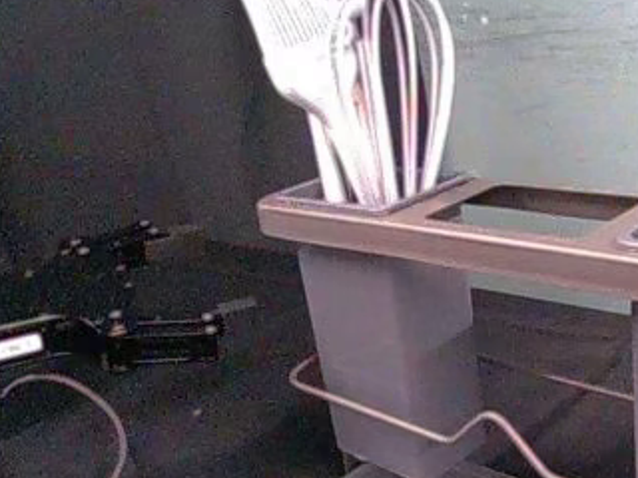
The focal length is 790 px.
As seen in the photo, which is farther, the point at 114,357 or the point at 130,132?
the point at 130,132

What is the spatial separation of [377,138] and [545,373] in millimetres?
239

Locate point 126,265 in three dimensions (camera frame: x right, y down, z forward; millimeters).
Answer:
(-104, 16, 448)

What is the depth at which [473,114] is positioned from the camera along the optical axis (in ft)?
3.023

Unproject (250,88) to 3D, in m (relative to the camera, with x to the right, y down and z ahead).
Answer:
(-0.073, -0.165, 0.903)

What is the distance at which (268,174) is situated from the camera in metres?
0.935

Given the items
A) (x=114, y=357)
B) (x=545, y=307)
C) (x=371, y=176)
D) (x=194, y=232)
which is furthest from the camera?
(x=545, y=307)

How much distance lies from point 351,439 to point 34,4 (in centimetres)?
60.8

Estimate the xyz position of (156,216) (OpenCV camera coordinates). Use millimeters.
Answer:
(-174, -23, 888)

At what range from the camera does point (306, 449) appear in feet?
1.443

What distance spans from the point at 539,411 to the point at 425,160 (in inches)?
8.26

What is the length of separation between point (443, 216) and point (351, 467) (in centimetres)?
16.8

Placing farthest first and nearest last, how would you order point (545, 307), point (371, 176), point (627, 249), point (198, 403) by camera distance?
point (545, 307), point (198, 403), point (371, 176), point (627, 249)

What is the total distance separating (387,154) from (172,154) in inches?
23.88

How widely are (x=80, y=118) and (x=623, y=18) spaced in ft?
1.791

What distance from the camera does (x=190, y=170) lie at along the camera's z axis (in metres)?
0.895

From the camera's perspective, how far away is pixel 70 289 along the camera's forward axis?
404 millimetres

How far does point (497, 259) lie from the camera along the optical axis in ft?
0.772

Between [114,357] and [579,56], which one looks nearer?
[114,357]

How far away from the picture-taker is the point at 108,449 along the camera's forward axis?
0.476m

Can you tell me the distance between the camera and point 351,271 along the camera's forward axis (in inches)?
11.99

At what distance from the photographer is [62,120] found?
823mm
